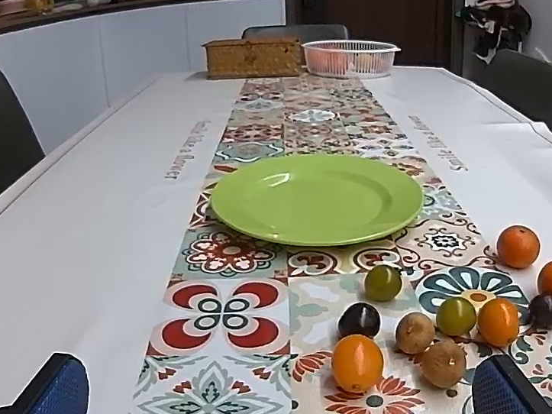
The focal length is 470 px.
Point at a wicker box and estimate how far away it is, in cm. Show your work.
Position in the image: (275, 55)
Edges: (206, 59), (302, 56)
Size in the image = √((302 - 206)² + (59 - 56)²) = 96 px
Actual size ≈ 25.2 cm
Distance = focal length × actual size / size in the image = 470 × 25.2 / 96 = 123.4 cm
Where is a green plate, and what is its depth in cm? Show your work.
Position in the image: (305, 199)
Edges: (211, 200), (422, 200)
Size in the image = 422 - 211 = 211 px
Actual size ≈ 21.2 cm
Distance = focal length × actual size / size in the image = 470 × 21.2 / 211 = 47.2 cm
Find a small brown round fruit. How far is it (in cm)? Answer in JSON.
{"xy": [414, 334], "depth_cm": 28.3}
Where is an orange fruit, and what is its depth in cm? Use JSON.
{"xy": [355, 354], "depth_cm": 26.3}
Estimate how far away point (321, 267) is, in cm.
39.2
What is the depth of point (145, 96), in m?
1.073
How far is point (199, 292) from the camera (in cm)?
36.6
